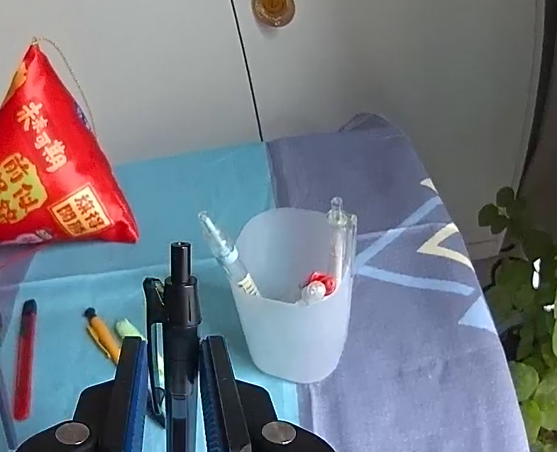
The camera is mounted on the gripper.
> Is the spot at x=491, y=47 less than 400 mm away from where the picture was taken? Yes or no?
no
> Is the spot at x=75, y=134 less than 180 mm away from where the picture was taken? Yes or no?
no
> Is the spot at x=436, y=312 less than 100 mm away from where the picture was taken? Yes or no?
no
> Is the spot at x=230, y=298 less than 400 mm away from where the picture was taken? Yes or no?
yes
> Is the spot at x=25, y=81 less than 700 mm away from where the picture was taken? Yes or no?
yes
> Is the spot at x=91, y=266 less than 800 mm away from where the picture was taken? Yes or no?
yes
